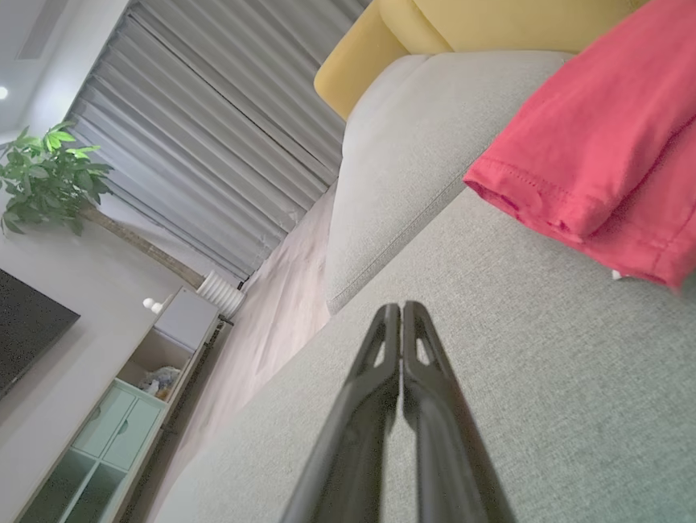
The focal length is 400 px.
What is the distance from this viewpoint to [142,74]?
3.551 m

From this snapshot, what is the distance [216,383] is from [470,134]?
237.0 centimetres

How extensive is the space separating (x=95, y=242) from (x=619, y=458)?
387.7 centimetres

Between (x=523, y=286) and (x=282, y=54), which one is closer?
(x=523, y=286)

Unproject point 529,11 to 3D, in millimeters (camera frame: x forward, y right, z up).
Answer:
(611, 285, 396)

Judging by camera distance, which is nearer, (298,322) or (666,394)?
(666,394)

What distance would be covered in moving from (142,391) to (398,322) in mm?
2664

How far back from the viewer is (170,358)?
9.285 ft

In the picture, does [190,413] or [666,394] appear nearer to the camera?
[666,394]

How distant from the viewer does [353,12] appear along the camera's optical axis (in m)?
3.295

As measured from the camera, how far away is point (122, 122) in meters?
3.720

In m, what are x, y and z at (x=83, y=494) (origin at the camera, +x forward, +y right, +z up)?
(1.950, -1.266, -1.115)

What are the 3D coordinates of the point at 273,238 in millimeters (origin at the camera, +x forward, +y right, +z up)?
(4120, -739, 228)

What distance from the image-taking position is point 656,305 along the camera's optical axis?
0.500 ft

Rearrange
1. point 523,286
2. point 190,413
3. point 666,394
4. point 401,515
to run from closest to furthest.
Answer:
point 666,394
point 401,515
point 523,286
point 190,413

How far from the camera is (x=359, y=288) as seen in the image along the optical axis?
0.637 m

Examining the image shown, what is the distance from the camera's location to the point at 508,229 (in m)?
0.272

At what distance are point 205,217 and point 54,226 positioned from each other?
118.4 cm

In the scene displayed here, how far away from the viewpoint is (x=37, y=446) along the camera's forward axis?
2142mm

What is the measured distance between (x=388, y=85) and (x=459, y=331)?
188.1 cm

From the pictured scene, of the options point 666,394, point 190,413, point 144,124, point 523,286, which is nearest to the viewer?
point 666,394

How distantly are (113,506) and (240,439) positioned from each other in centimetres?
197.6

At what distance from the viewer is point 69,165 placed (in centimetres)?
313.4
